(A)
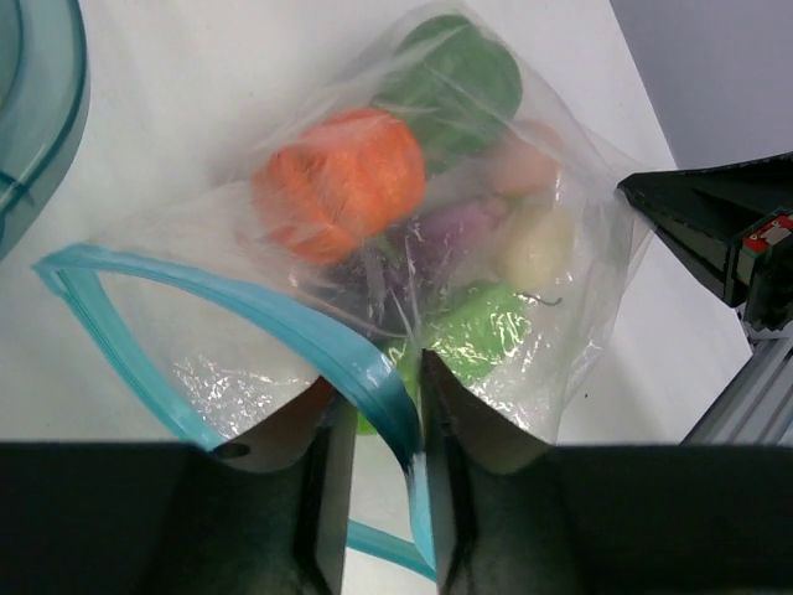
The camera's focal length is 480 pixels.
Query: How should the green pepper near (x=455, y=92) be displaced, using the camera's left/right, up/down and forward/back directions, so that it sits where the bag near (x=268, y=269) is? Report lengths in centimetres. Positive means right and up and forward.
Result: (-10, -11, -5)
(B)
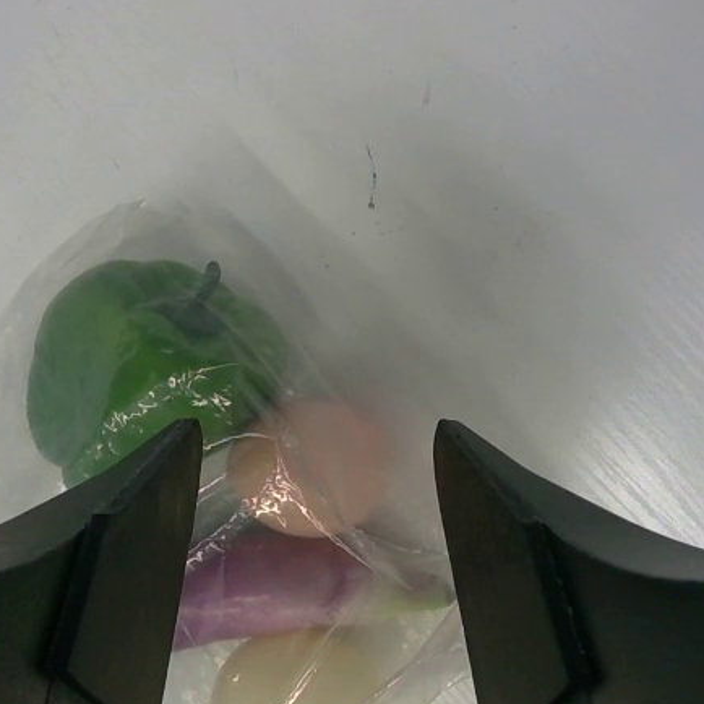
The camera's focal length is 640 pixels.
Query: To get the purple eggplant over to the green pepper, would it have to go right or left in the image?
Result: left
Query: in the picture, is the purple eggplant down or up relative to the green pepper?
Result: down
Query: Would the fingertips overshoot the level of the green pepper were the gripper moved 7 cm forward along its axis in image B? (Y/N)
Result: Y
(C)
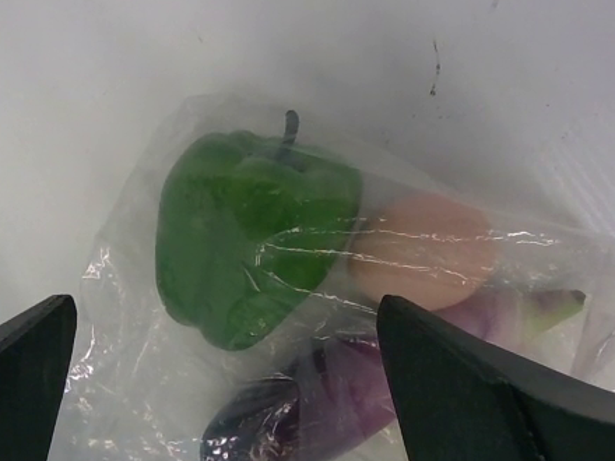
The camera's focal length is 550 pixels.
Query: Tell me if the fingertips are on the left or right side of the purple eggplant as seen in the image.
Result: left
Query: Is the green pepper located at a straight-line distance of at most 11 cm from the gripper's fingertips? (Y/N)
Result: Y
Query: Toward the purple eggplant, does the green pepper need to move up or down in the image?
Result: down
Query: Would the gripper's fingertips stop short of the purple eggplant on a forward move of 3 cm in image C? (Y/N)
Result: N
